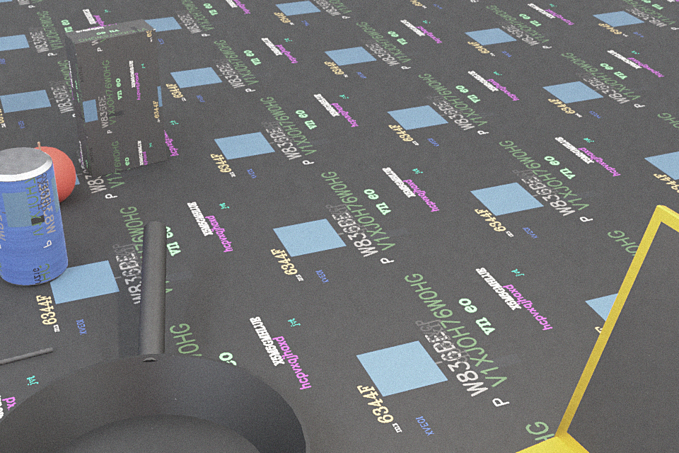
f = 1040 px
1. Find the distance between the box at pixel x=117, y=96 and the camera. Roughly is fine. Write numbers in words.
one hundred seventeen centimetres
2. I want to know how far point x=1, y=210 is from the camera. Roughly is fine. Write numbers in words.
ninety-six centimetres
3. what depth is the can at pixel x=30, y=219 at
Roughly is fine. Write numbers in words.
ninety-seven centimetres
4. depth from camera for point x=669, y=9
Roughly is fine. Write numbers in words.
one hundred seventy-three centimetres
